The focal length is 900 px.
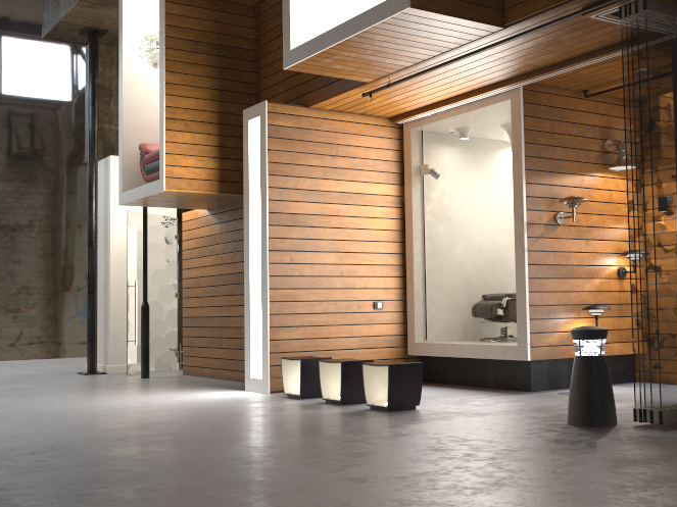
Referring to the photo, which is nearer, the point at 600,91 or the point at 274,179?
the point at 600,91

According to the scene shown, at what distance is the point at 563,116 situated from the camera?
29.8 ft

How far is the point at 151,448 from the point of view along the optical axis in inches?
228

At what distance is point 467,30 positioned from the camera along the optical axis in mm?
7170

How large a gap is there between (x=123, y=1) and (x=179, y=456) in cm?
785

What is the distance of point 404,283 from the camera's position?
34.2ft

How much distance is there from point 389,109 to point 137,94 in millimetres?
3561

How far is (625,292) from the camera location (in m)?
9.39

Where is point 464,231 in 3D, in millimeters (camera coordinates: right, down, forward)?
(1497, -268, 10697)

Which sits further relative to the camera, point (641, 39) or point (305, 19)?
point (305, 19)

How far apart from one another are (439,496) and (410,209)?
257 inches

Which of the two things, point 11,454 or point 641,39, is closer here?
point 11,454

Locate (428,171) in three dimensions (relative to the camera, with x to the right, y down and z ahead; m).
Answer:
(1.03, -0.94, 10.32)

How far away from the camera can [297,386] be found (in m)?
9.08

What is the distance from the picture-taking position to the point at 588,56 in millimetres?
7794

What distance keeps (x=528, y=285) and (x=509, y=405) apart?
146 cm

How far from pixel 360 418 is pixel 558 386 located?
2865mm

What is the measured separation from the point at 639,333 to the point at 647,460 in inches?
62.8

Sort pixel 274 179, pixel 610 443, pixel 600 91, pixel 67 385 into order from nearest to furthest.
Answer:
pixel 610 443 < pixel 600 91 < pixel 274 179 < pixel 67 385

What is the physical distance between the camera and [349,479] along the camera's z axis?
449cm

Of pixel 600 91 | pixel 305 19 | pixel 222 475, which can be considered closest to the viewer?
pixel 222 475

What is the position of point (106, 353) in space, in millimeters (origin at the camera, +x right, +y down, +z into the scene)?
(-3389, 1470, 13610)

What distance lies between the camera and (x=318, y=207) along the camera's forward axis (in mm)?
9899
